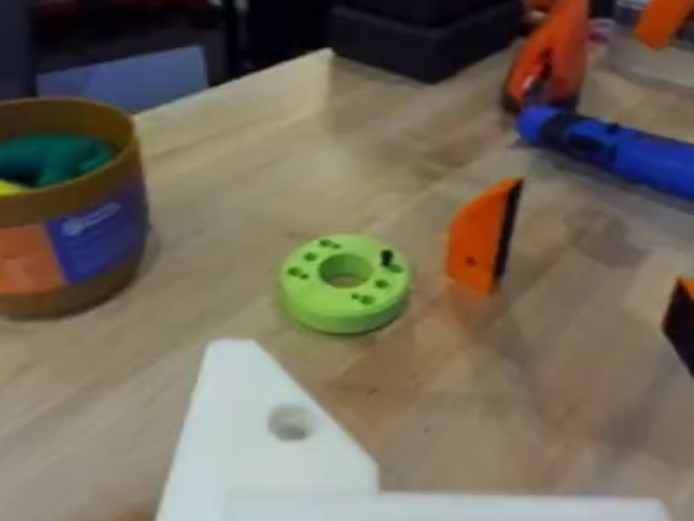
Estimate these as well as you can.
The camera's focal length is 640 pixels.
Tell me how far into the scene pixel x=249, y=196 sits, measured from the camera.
Around 54.9 cm

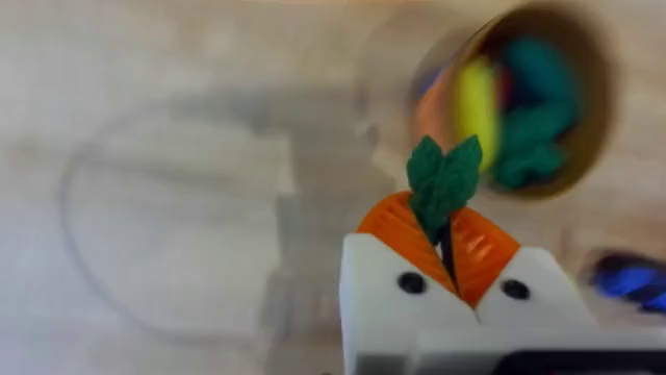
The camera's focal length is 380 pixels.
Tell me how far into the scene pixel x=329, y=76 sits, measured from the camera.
Around 34.1 cm

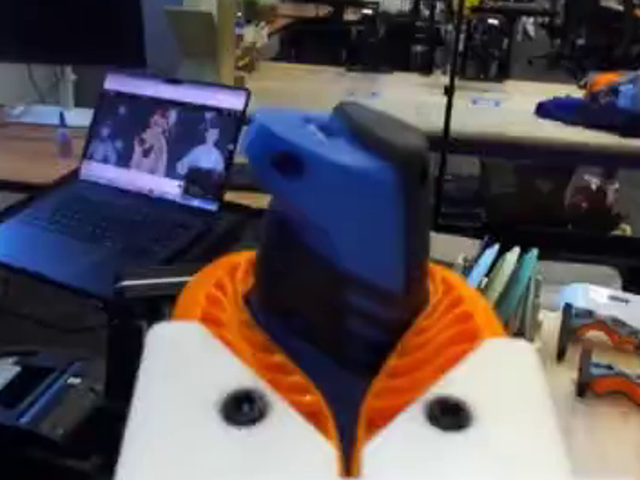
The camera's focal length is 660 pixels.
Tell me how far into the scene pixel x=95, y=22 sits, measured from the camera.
Around 181.8 cm

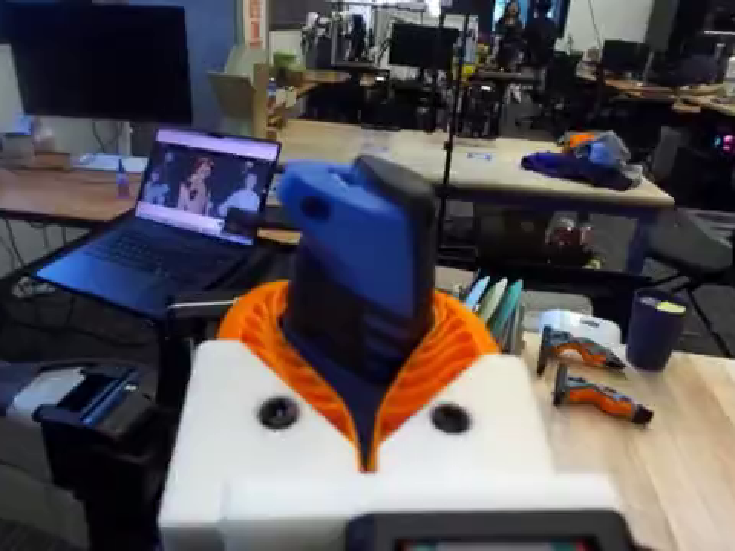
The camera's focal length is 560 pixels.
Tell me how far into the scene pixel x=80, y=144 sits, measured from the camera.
Around 243.5 cm

